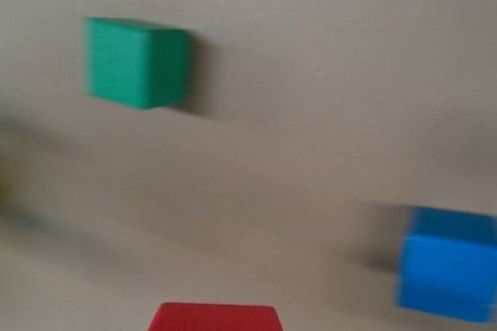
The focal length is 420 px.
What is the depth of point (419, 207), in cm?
27.3
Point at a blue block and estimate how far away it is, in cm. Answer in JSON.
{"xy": [456, 257], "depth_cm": 23.0}
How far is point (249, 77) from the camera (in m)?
0.288
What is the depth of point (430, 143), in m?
0.257
